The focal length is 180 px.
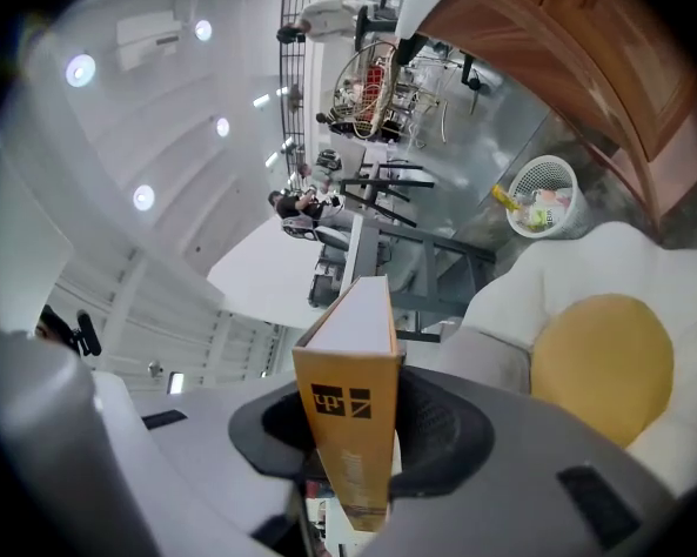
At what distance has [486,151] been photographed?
1.880 feet

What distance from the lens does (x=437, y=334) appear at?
122.8cm

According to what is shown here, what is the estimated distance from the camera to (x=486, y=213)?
618 millimetres

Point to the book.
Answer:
[350,444]

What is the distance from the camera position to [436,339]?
1.22m

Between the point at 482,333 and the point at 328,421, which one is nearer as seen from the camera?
the point at 328,421

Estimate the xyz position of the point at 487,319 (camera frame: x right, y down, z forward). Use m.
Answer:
(0.453, 0.136, 0.479)

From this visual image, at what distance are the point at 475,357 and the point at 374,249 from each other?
1.763 feet

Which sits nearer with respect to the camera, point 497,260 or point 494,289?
point 494,289

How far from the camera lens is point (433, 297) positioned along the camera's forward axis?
656 millimetres

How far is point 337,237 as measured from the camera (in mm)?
1876

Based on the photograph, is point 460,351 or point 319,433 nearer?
point 319,433

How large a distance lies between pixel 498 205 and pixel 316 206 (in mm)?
1715

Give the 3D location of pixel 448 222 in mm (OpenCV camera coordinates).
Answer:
(547, -310, 865)

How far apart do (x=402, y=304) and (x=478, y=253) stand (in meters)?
0.55

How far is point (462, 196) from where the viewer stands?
75.9 cm

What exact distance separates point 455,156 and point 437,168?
0.776ft

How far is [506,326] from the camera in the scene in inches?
16.65
